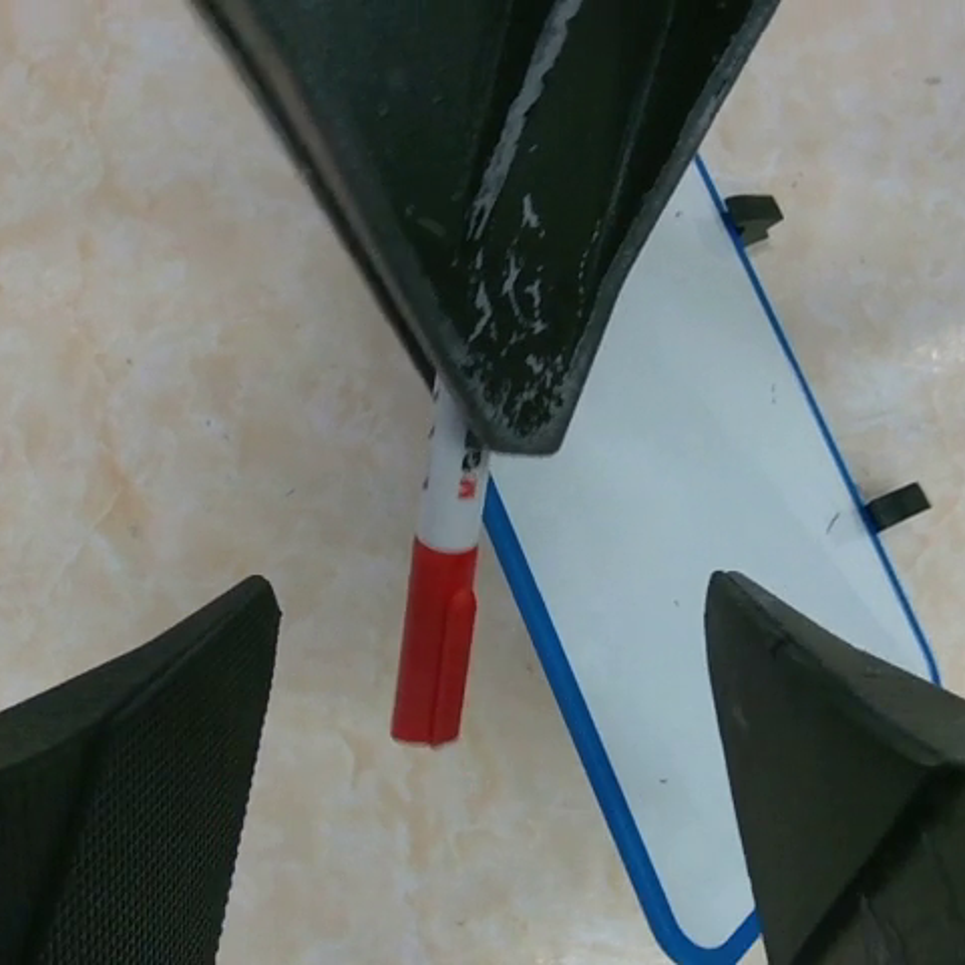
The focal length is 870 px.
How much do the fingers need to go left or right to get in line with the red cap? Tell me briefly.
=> Looks like 0.9 centimeters to the left.
